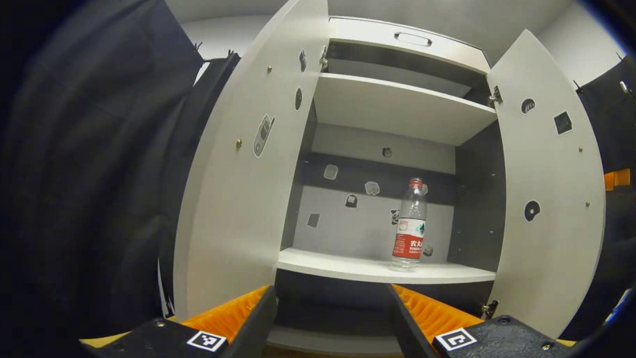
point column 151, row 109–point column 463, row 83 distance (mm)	1112
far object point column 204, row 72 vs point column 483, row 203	point column 204, row 72
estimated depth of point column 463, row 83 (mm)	523
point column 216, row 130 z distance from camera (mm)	143
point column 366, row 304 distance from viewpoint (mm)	560
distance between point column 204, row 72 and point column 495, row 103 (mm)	1267
